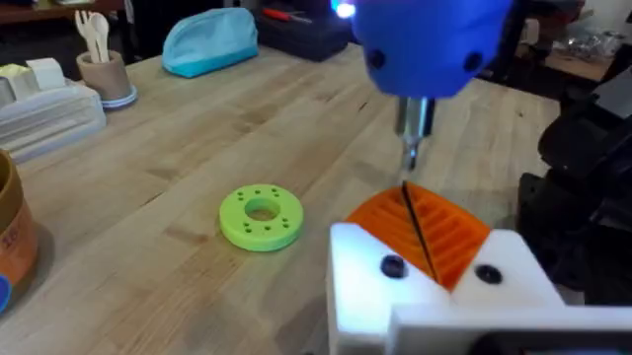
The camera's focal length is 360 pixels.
Set the gripper width for the green disc: how wide is it? [centimetres] Use a full sentence. -> A grasp on the green disc requires a jaw opening of about 8.6 centimetres.
From where this photo was taken, how far away is the green disc? [centimetres] Use a full sentence. -> The distance from the camera to the green disc is 40.5 centimetres.
